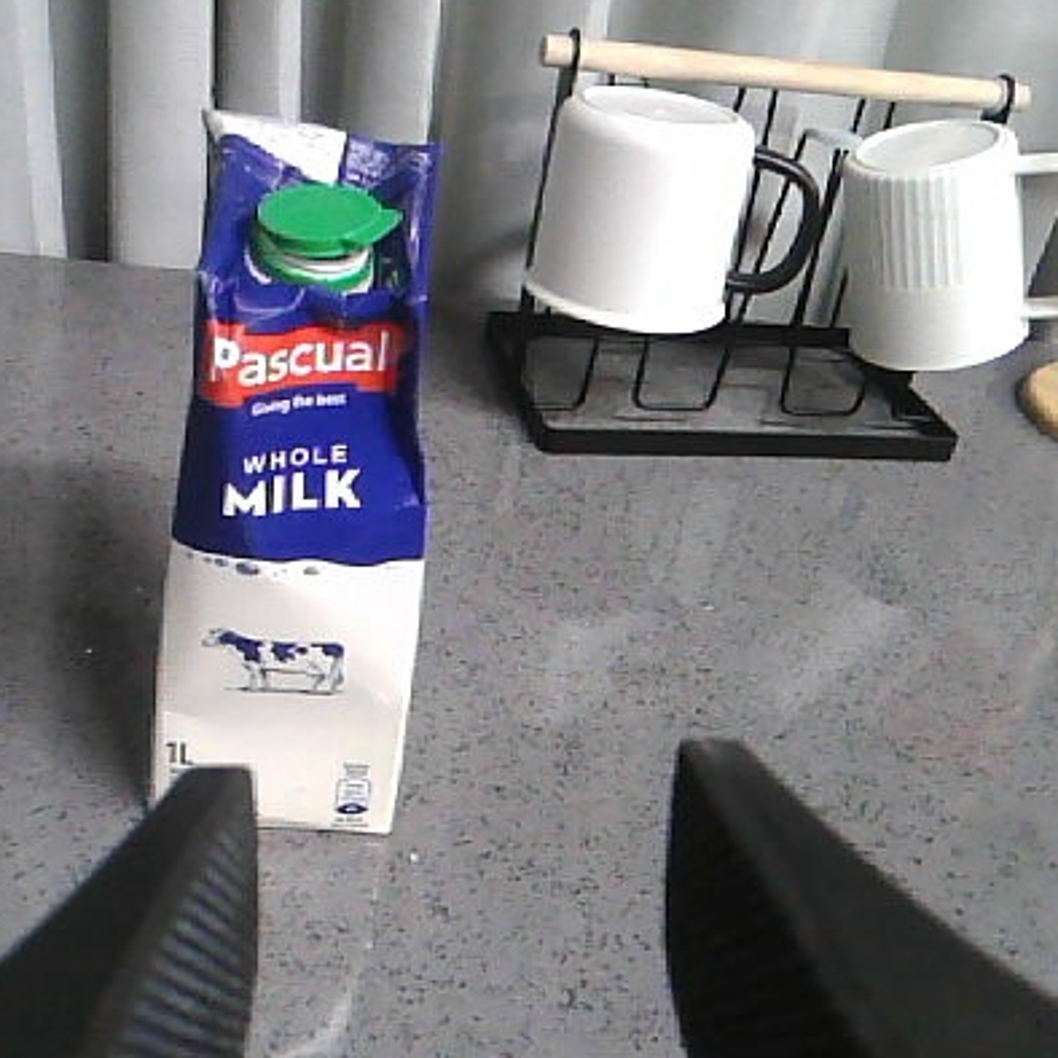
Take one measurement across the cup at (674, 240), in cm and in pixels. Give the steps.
Actual size: about 10.1 cm
Edge pixels: (656, 331), (702, 101)
Size in pixels = sqrt((702 - 656)^2 + (331 - 101)^2) = 235 px
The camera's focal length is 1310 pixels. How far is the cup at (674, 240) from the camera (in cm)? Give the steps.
Distance = focal length * actual size / size in pixels = 1310 * 10.1 / 235 = 56.3 cm
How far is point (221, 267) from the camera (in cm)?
31.6
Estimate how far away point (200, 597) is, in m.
0.35
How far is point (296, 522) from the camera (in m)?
0.34
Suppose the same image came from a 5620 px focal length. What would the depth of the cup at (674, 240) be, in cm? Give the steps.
Distance = focal length * actual size / size in pixels = 5620 * 10.1 / 235 = 241.5 cm
